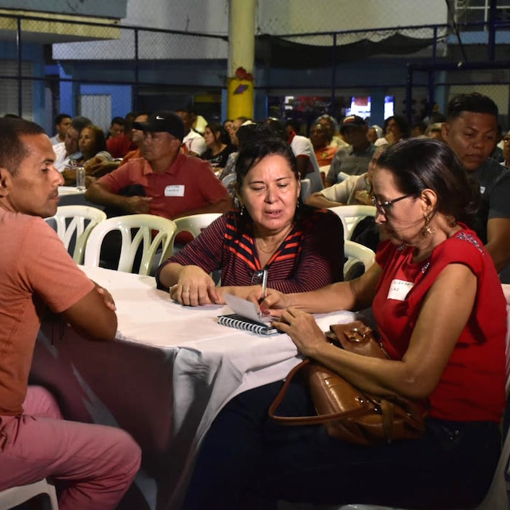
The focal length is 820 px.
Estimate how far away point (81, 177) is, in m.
6.984
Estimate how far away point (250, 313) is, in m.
2.309
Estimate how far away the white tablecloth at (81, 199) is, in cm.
640.6
